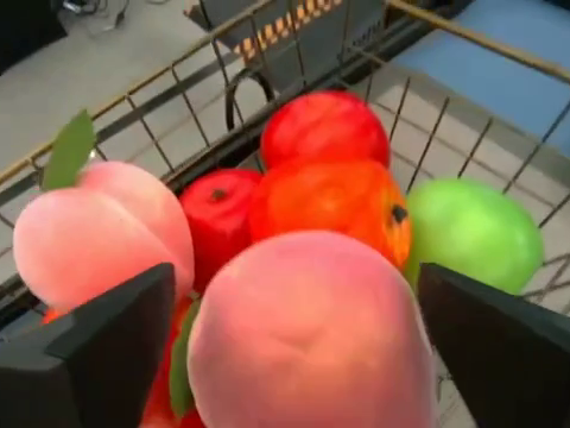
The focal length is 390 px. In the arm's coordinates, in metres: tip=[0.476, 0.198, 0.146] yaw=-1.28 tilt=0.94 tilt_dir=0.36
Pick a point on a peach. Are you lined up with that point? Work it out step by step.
Peach: at (311, 351)
Spot straight below the gripper: (296, 285)
Gap right in the image ~ 0.003 m
Gap up in the image ~ -0.021 m
Image right, in the arm's axes = (cos(yaw), sin(yaw)) = (cos(-1.28), sin(-1.28)) = (0.287, -0.958)
Image up, in the arm's axes = (-sin(yaw), cos(yaw)) = (0.958, 0.287)
Move = gap right * image right + gap up * image up = 0.003 * (0.287, -0.958) + (-0.021) * (0.958, 0.287) = (-0.019, -0.009) m
Target = tip + move = (0.476, 0.198) + (-0.019, -0.009) = (0.457, 0.189) m
Length of the move = sqrt((-0.019)**2 + (-0.009)**2) = 0.021 m
Lined up (within 0.02 m)? 0.021 >= 0.02, so no
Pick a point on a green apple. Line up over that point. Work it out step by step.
Green apple: at (477, 237)
Spot straight below the gripper: (296, 285)
Gap right in the image ~ 0.079 m
Gap up in the image ~ 0.039 m
Image right, in the arm's axes = (cos(yaw), sin(yaw)) = (cos(-1.28), sin(-1.28)) = (0.287, -0.958)
Image up, in the arm's axes = (-sin(yaw), cos(yaw)) = (0.958, 0.287)
Move = gap right * image right + gap up * image up = 0.079 * (0.287, -0.958) + 0.039 * (0.958, 0.287) = (0.060, -0.064) m
Target = tip + move = (0.476, 0.198) + (0.060, -0.064) = (0.536, 0.134) m
Length of the move = sqrt(0.060**2 + (-0.064)**2) = 0.088 m
Already lined up (within 0.02 m)? 0.088 >= 0.02, so no
